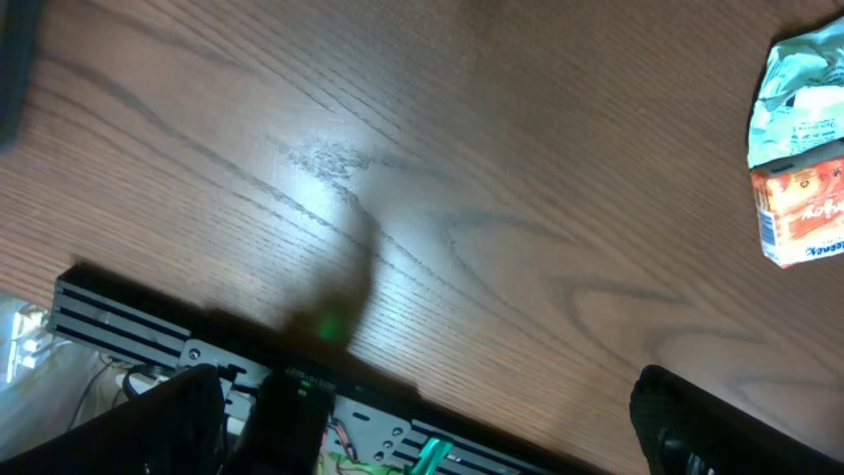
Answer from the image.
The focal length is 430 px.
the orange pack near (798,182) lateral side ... right
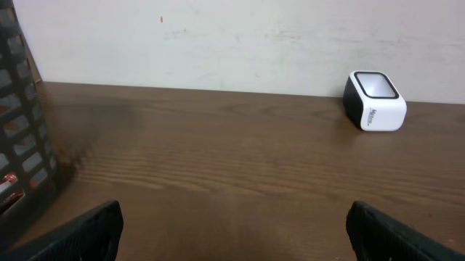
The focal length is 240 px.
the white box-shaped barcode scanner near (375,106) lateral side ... right
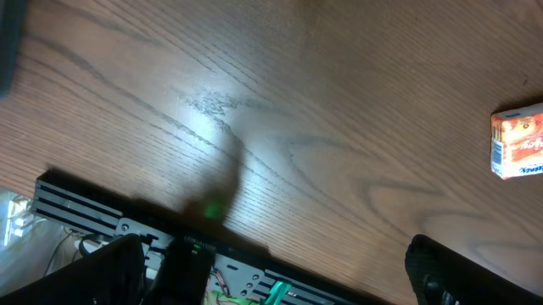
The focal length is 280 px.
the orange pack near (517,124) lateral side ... right
